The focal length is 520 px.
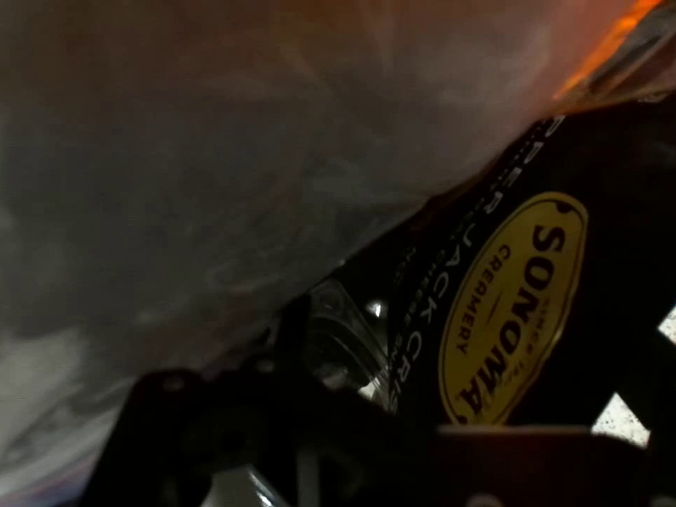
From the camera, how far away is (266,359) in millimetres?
116

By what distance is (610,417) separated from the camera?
1.420ft

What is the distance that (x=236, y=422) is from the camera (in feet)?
0.36

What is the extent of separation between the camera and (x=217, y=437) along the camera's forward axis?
109 mm

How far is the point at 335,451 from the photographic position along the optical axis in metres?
0.09

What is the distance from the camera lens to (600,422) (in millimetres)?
434

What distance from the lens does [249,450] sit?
0.11 meters

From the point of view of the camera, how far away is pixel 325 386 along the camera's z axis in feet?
0.33

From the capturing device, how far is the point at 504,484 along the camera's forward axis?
79 mm
